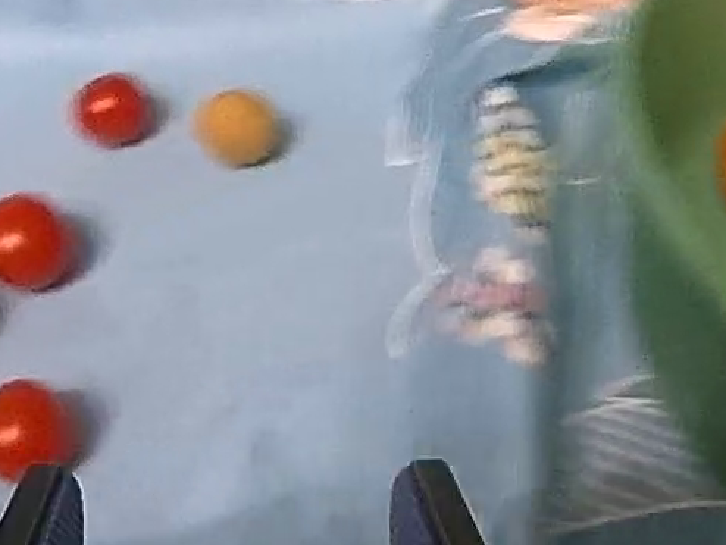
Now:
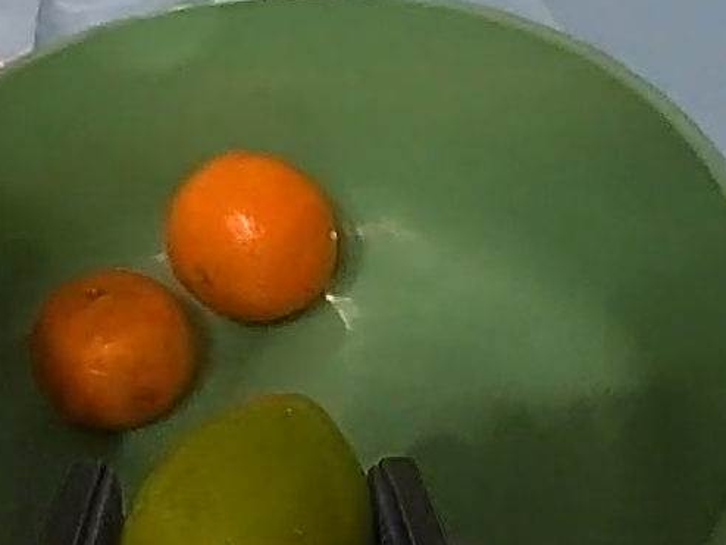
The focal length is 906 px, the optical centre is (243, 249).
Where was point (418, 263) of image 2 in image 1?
out of view
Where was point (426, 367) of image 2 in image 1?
out of view
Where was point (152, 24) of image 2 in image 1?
out of view
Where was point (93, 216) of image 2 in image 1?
out of view
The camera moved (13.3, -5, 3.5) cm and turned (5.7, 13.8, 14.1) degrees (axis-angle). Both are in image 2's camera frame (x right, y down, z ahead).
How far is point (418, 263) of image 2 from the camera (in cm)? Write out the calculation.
Same point in image 1: out of view, so can't triangulate
Depth ~ 24.7 cm
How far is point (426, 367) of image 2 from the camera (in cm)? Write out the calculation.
Same point in image 1: out of view, so can't triangulate
Depth ~ 22.8 cm
